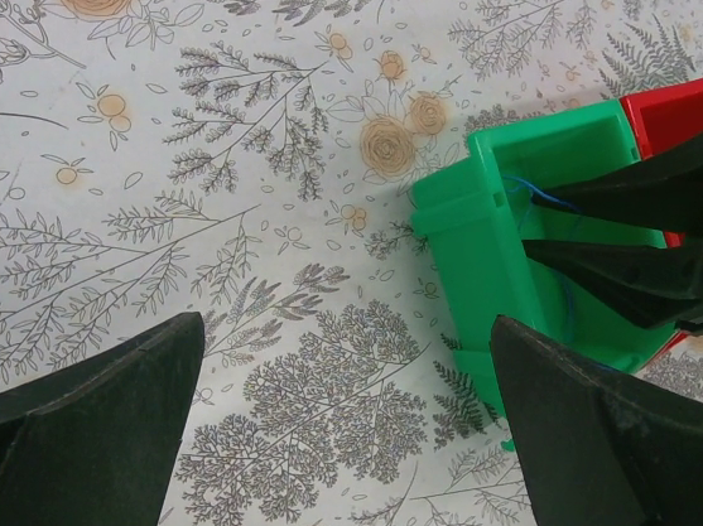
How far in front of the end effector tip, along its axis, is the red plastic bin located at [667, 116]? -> 21.9 cm in the pointing direction.
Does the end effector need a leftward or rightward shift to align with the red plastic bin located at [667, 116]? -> For the red plastic bin located at [667, 116], it's right.
